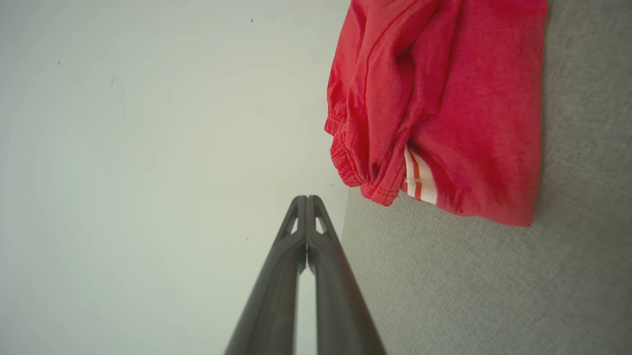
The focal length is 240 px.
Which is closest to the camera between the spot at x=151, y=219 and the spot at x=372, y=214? spot at x=372, y=214
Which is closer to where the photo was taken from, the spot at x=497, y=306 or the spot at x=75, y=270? spot at x=497, y=306
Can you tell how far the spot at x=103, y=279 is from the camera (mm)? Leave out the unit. 723
